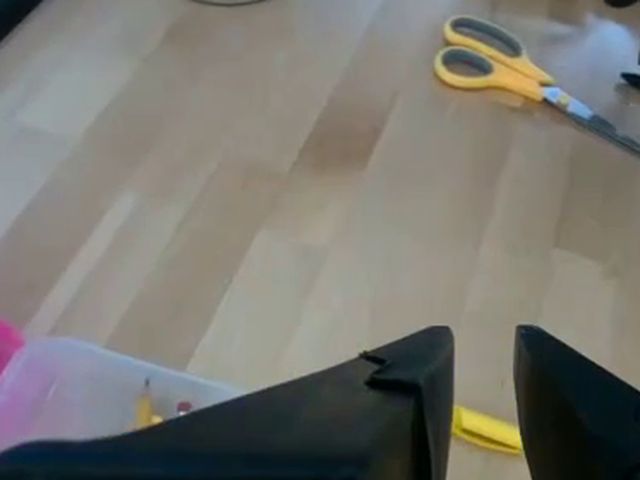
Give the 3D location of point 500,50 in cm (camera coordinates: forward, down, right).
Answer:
(44.2, -15.6, 14.8)

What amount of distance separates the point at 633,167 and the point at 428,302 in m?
0.20

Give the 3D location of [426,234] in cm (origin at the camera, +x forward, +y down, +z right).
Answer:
(36.5, -0.4, 7.2)

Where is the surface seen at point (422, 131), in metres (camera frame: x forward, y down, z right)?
(0.409, -0.081, 0.078)

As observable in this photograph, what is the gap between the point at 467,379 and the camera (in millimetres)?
313

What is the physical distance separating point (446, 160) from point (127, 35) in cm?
26.5

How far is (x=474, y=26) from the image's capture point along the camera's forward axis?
17.91 inches

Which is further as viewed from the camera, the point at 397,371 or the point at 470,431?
the point at 470,431

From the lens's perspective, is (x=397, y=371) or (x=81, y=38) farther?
(x=81, y=38)

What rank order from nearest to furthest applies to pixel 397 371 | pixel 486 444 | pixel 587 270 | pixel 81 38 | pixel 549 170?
pixel 397 371
pixel 486 444
pixel 587 270
pixel 549 170
pixel 81 38

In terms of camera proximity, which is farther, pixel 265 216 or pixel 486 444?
pixel 265 216

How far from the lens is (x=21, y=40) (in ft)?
1.50

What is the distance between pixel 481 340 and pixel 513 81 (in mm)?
218

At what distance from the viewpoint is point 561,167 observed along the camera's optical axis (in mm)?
390

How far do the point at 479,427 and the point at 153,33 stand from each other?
379mm

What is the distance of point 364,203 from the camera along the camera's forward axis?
37.8cm

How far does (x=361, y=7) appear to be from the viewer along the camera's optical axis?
0.48 metres

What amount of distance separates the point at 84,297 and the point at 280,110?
0.599 ft

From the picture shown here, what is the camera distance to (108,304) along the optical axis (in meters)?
0.35

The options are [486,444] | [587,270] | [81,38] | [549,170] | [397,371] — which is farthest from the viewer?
[81,38]

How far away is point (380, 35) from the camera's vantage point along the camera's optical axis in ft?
1.51

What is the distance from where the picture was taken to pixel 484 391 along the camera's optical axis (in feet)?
1.02

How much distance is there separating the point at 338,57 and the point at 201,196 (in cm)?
16.1
